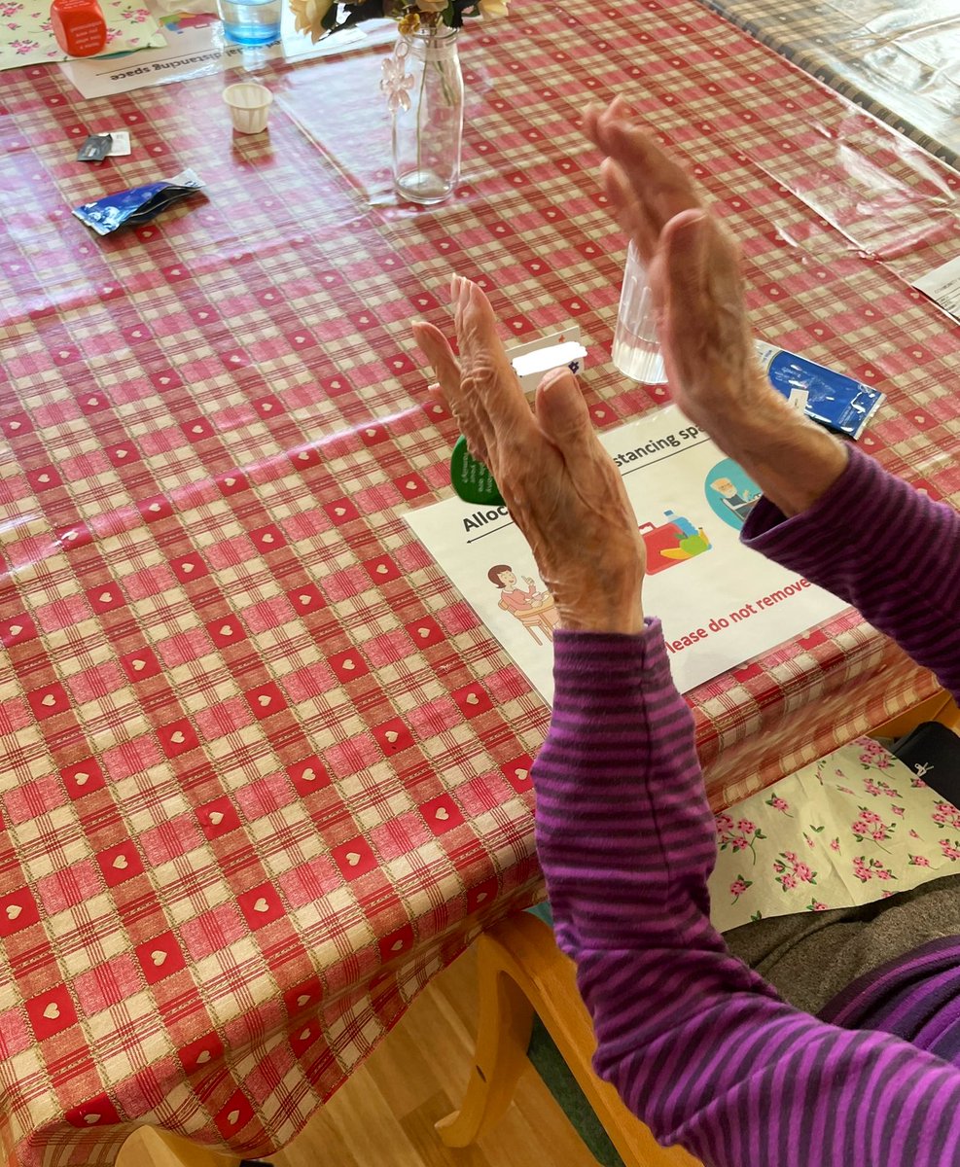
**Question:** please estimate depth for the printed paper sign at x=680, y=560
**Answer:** 918 millimetres

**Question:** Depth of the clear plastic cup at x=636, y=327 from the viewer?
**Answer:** 992 millimetres

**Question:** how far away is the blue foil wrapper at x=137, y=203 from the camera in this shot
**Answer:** 1057 millimetres

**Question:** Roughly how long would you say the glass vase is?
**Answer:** 125 millimetres

